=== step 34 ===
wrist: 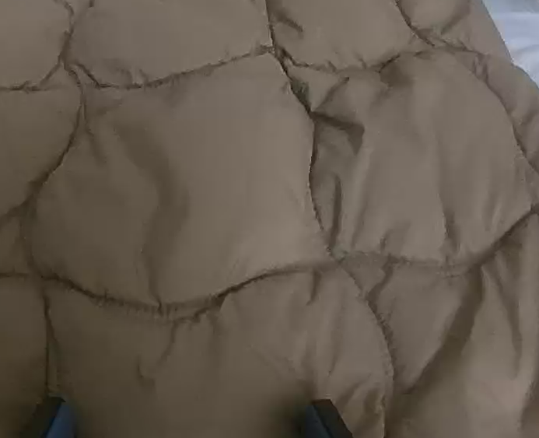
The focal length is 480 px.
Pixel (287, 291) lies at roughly 13.6 cm from the camera.
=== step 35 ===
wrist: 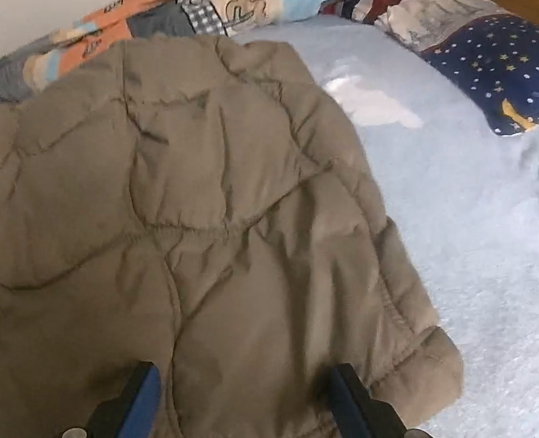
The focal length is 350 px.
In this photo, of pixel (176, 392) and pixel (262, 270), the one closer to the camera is pixel (176, 392).
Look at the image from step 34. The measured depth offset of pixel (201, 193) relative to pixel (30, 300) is 2.7 cm.
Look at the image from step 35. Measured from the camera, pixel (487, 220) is 24.1 cm away.
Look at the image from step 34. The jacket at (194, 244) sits 14.0 cm from the camera.
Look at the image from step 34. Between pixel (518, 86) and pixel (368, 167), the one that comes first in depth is pixel (368, 167).
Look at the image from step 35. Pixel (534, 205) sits 25.0 cm from the camera.
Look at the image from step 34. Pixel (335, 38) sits 19.8 cm from the camera.
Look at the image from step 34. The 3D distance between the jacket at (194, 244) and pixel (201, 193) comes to 1.9 cm.
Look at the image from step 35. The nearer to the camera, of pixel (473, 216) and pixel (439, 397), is pixel (439, 397).
